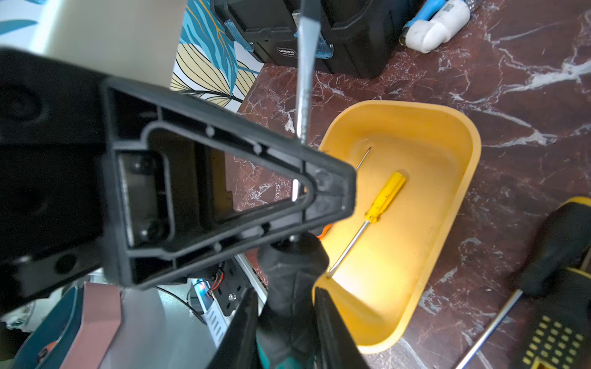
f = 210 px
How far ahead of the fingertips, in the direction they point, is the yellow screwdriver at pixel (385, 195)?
~16cm
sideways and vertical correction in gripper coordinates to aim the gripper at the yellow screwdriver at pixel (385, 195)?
12cm right, 4cm down
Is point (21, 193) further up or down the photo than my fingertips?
up
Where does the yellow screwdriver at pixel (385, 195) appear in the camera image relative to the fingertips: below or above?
above
